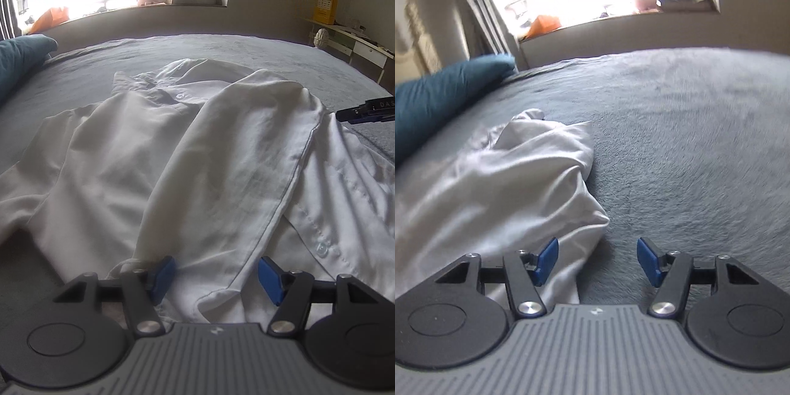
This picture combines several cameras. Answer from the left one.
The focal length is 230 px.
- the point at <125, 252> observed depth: 16 centimeters.
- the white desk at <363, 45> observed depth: 96 centimeters.
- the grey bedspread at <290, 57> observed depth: 59 centimeters.
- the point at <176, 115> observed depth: 26 centimeters.
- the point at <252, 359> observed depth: 5 centimeters.
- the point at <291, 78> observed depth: 44 centimeters.
